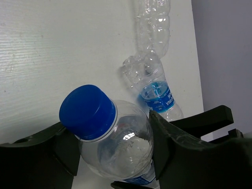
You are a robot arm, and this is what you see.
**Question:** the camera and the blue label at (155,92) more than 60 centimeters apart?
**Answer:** No

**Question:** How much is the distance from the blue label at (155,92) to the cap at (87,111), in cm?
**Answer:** 22.7

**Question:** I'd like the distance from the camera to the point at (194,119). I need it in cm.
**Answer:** 18.4

